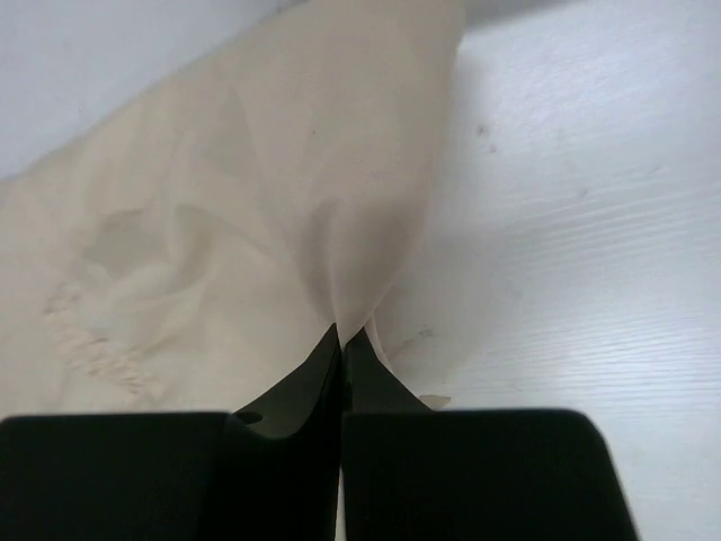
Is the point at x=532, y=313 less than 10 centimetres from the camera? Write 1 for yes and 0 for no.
0

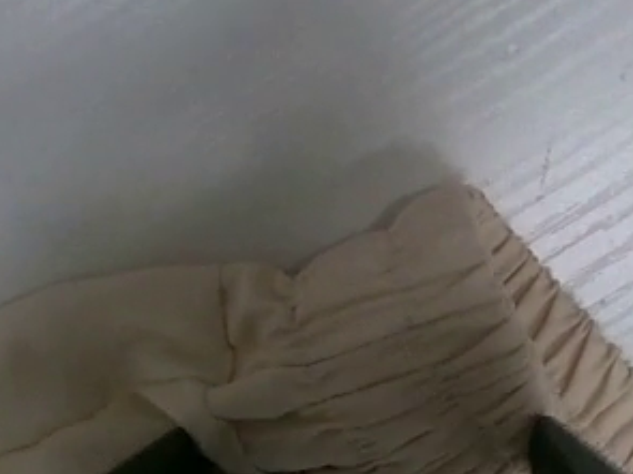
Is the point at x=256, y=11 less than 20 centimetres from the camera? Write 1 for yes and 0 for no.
1

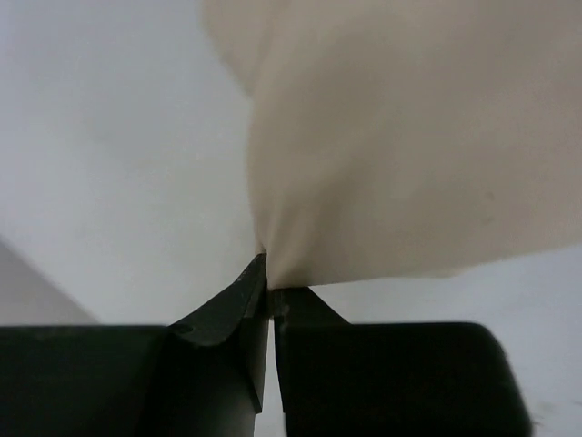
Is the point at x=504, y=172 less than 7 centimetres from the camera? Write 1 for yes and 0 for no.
0

